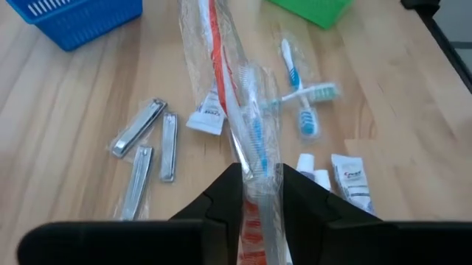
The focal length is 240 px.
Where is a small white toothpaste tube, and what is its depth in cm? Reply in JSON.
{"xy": [349, 172], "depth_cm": 24.1}
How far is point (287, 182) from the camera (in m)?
0.083
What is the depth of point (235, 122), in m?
0.108
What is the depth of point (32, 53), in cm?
31.8
